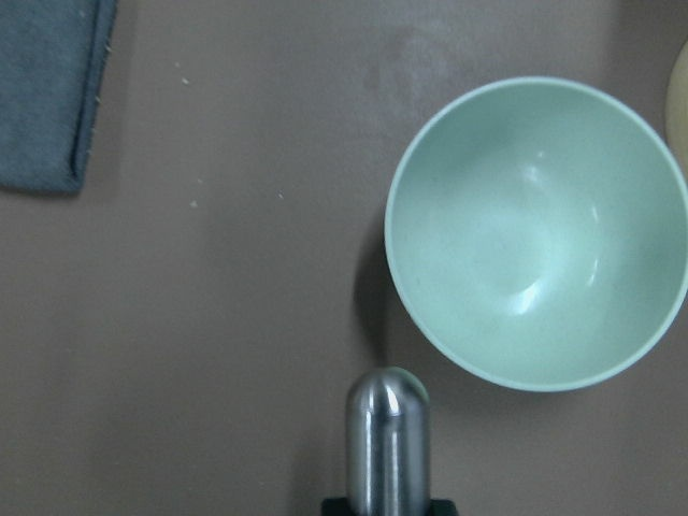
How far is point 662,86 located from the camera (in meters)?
0.29

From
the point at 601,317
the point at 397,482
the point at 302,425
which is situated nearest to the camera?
the point at 397,482

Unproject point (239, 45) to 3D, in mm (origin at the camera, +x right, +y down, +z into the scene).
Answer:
(-62, -122, 288)

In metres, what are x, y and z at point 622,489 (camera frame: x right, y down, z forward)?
(0.150, 0.126, 0.268)

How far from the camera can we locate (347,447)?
13.5cm

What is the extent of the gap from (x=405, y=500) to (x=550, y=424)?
178mm

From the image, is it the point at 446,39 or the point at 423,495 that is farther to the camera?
the point at 446,39

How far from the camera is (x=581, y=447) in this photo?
27.0 cm

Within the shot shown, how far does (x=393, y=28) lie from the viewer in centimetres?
29.1

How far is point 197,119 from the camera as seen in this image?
0.932ft

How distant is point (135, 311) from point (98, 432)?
0.07 metres

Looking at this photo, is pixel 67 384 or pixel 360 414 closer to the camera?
pixel 360 414

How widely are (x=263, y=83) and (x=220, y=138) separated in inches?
1.59

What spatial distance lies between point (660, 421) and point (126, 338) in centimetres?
29.6

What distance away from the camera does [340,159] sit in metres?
0.28

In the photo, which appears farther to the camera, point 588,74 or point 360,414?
point 588,74

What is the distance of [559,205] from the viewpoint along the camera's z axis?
0.876 ft

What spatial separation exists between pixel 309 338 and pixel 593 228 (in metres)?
0.16

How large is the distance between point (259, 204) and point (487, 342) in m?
0.14

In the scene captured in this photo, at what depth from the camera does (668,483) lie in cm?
26.8

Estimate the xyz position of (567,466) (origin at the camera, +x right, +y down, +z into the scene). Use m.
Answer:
(0.120, 0.113, 0.268)

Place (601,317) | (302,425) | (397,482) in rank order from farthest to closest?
1. (302,425)
2. (601,317)
3. (397,482)

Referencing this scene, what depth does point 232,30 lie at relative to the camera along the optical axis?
0.29 metres
